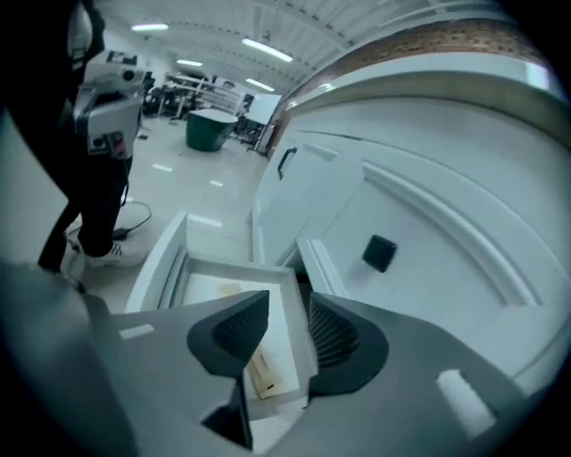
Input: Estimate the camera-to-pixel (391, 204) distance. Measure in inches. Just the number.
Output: 4.7
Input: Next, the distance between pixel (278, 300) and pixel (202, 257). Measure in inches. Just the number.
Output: 7.6
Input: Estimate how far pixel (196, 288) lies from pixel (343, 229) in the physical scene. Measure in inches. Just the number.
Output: 11.3
